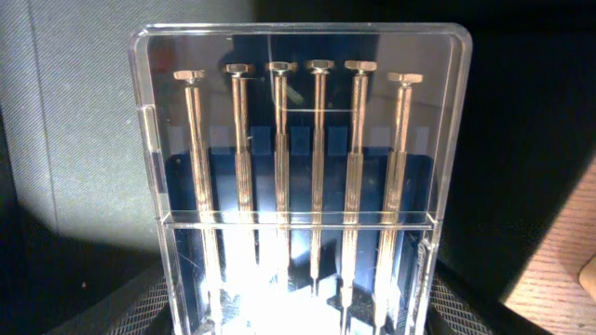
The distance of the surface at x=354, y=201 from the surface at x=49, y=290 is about 19 cm.
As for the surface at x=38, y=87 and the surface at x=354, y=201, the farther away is the surface at x=38, y=87.
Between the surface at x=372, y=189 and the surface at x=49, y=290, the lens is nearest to the surface at x=372, y=189.
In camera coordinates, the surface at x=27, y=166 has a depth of 15 cm.
